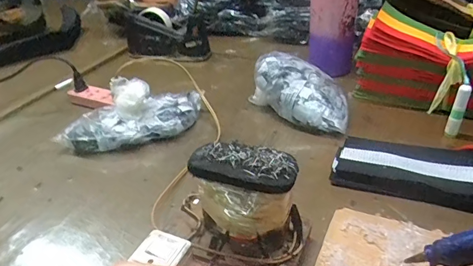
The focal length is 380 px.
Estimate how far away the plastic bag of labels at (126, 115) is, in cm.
62.2
